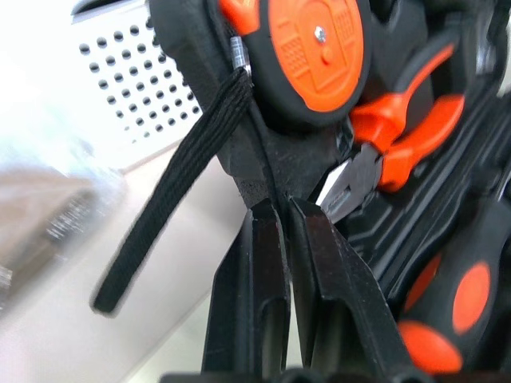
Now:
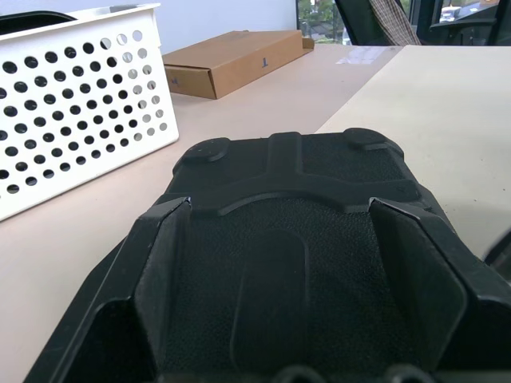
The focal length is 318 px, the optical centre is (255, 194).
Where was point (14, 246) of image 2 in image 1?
hidden
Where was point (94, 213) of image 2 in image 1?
hidden
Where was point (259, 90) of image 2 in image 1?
hidden
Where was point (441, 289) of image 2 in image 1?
on the gripper
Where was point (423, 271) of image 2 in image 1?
on the gripper
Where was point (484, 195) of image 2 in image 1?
out of view
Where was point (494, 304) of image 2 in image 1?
on the gripper
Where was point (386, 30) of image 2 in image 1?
out of view
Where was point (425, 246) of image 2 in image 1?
on the gripper
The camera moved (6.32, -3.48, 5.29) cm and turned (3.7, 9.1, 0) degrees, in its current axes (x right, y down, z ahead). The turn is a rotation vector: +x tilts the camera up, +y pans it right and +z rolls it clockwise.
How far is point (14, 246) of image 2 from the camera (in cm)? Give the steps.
Same point in image 1: hidden, so can't triangulate
Estimated depth ≈ 23.0 cm
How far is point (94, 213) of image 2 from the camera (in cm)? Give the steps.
Same point in image 1: hidden, so can't triangulate
Estimated depth ≈ 25.2 cm
